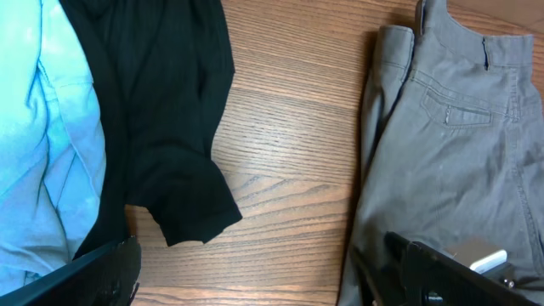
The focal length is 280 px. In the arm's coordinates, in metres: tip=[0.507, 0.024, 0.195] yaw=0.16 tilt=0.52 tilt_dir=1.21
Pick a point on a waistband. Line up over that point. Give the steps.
Waistband: pixel (505, 51)
Spot straight below the gripper: (221, 186)
Offset right in the image: about 0.364 m
Offset up in the image: about 0.167 m
Image right, in the arm's axes = (cos(yaw), sin(yaw)) = (cos(0.16), sin(0.16)) = (0.987, 0.159)
Image up, in the arm's axes = (-sin(yaw), cos(yaw)) = (-0.159, 0.987)
Move = offset right * image right + offset up * image up = 0.364 * (0.987, 0.159) + 0.167 * (-0.159, 0.987) = (0.333, 0.223) m
New position = tip + move = (0.507, 0.024) + (0.333, 0.223) = (0.840, 0.247) m
Distance to move = sqrt(0.333^2 + 0.223^2) = 0.401 m
Lined up already (within 0.02 m)? 0.401 >= 0.02, so no
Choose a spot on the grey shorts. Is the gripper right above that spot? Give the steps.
Grey shorts: pixel (454, 122)
Spot straight below the gripper: (221, 186)
Offset right in the image: about 0.290 m
Offset up in the image: about 0.072 m
Image right, in the arm's axes = (cos(yaw), sin(yaw)) = (cos(0.16), sin(0.16)) = (0.987, 0.159)
Image up, in the arm's axes = (-sin(yaw), cos(yaw)) = (-0.159, 0.987)
Move = offset right * image right + offset up * image up = 0.290 * (0.987, 0.159) + 0.072 * (-0.159, 0.987) = (0.275, 0.117) m
New position = tip + move = (0.507, 0.024) + (0.275, 0.117) = (0.782, 0.141) m
Distance to move = sqrt(0.275^2 + 0.117^2) = 0.299 m
Lined up (within 0.02 m)? 0.299 >= 0.02, so no
